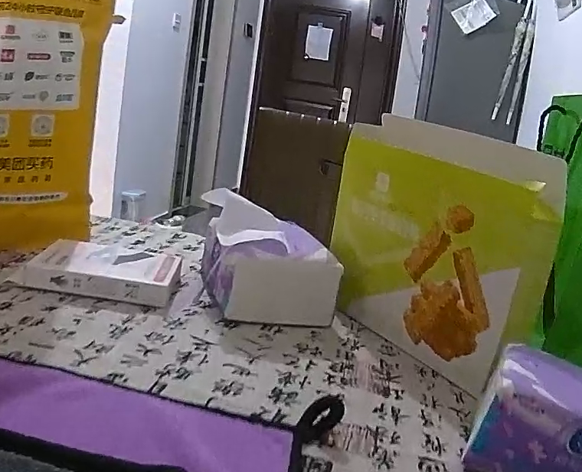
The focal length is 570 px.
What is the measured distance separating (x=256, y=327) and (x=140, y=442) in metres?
0.20

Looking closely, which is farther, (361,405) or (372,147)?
(372,147)

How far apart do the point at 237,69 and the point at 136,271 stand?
429.3 cm

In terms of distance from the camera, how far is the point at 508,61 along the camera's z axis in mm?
2834

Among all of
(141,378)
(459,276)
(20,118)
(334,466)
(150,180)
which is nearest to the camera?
(334,466)

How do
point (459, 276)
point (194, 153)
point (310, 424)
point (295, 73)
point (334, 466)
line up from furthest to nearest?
point (295, 73)
point (194, 153)
point (459, 276)
point (310, 424)
point (334, 466)

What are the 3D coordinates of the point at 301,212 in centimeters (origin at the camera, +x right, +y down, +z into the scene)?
(2.3, -5.3, 126.3)

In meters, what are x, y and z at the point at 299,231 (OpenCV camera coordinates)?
(0.008, -0.004, 0.537)

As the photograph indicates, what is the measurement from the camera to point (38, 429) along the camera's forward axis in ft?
0.90

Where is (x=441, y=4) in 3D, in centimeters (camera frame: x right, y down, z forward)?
(85.6, -128.4, 287.9)

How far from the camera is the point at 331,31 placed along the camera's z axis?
463.0cm

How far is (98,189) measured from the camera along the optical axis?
293.8 cm

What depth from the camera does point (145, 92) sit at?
3.05 meters

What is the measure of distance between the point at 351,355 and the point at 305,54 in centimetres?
456.4

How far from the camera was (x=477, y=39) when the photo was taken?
2.86m

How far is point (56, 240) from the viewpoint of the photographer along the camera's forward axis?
0.59 m

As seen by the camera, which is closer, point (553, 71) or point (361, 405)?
point (361, 405)

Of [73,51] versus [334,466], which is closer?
[334,466]

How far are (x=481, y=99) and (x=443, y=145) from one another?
2.71 meters

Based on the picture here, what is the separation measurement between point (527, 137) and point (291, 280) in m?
2.58

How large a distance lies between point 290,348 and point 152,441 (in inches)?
7.13

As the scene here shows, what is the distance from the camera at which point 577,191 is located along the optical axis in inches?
18.12

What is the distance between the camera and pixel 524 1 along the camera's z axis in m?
2.76
